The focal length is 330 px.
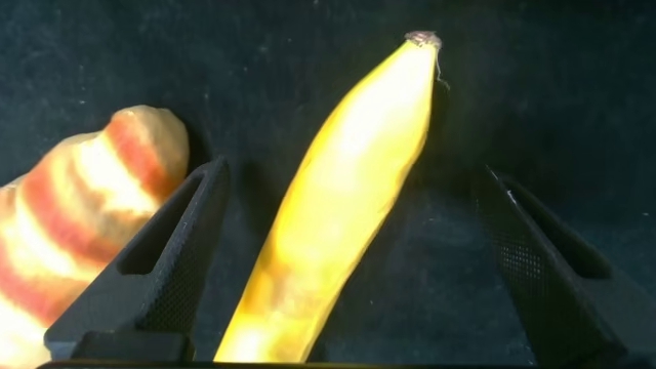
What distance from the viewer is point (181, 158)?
0.12 metres

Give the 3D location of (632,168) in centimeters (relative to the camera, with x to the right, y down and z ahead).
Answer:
(11.8, -0.7, 12.7)

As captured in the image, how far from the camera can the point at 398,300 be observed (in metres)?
0.15

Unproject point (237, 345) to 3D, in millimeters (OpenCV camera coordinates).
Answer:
(-34, 61, 128)

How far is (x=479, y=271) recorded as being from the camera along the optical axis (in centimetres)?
14.7

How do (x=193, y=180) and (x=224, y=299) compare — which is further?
(x=224, y=299)

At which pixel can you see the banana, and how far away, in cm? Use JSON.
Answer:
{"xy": [338, 214], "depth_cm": 10.1}

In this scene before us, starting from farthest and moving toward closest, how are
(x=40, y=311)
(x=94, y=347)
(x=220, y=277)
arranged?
(x=220, y=277), (x=40, y=311), (x=94, y=347)

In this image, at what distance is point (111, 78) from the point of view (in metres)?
0.12

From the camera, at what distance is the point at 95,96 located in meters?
0.13

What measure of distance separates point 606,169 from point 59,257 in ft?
0.65

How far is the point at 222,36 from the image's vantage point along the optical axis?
116 millimetres

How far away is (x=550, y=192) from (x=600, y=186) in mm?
19

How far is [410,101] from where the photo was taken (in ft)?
0.29

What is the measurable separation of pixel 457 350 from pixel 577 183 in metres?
0.10

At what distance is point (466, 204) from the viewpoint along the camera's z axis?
136 millimetres

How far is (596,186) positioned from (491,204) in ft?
0.18
